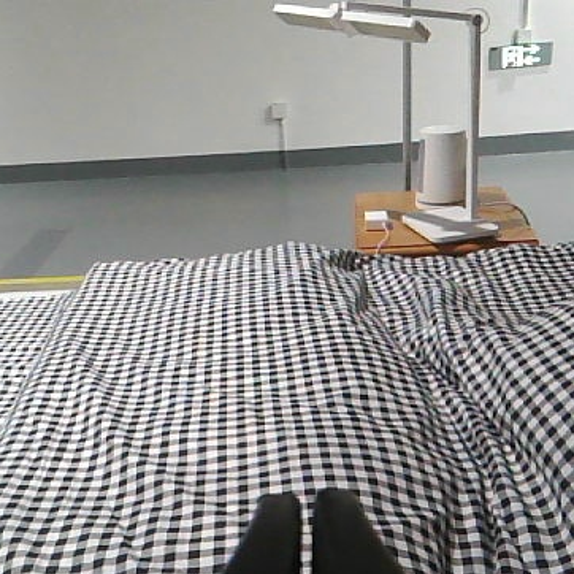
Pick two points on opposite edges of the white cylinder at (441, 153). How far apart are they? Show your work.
Physical span ≈ 18.3 cm
Edges: (441, 126), (441, 203)
Span in the image = 203 − 126 = 77 px
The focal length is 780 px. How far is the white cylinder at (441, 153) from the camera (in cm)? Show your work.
Distance from the camera = focal length × physical span / span in the image = 780 × 18.3 / 77 = 185.4 cm
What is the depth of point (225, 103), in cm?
474.8
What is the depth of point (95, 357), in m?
1.10
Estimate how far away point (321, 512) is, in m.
0.11
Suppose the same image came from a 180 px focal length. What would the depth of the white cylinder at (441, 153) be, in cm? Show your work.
Distance from the camera = focal length × physical span / span in the image = 180 × 18.3 / 77 = 42.8 cm
